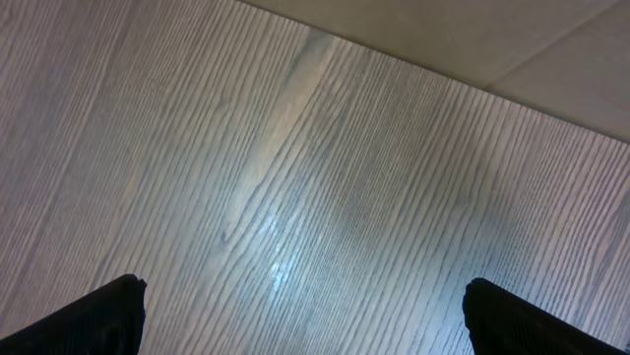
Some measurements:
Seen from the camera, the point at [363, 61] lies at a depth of 35.5 centimeters.
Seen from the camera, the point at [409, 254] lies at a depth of 34.1 centimeters.
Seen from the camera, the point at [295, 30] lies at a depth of 36.2 centimeters.
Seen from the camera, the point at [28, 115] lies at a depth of 37.8 centimeters.
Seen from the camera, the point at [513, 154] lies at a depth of 33.9 centimeters.
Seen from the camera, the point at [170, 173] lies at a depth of 36.2 centimeters.
